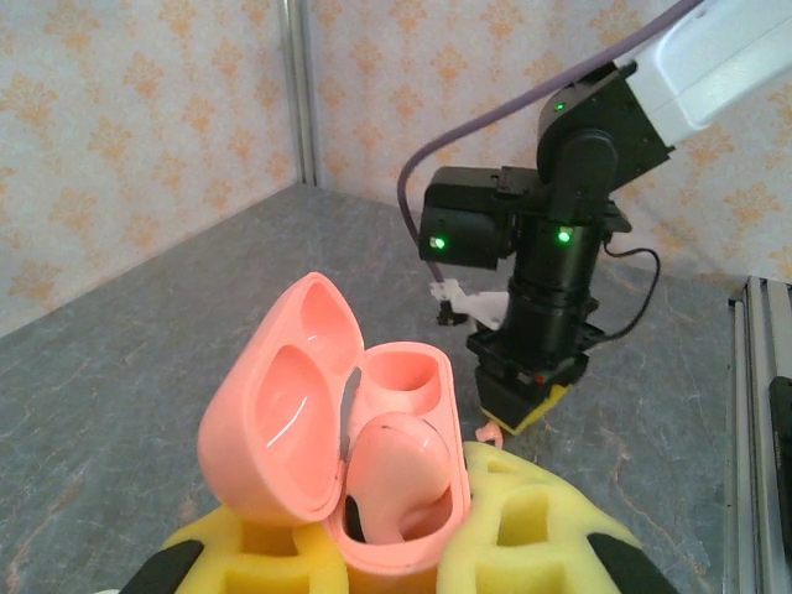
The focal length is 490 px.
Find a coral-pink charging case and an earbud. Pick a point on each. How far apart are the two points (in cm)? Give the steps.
Coral-pink charging case: pixel (270, 426), depth ≈ 6.7 cm
Earbud: pixel (400, 460), depth ≈ 6.7 cm
Offset across the image ≈ 1.9 cm
Depth offset = 6.7 - 6.7 = 0.0 cm
Straight-line distance = sqrt(offset across the image^2 + depth offset^2) = sqrt(1.9^2 + 0.0^2) = 1.9 cm
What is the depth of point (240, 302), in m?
0.591
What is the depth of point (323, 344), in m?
0.099
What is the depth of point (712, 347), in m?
0.528
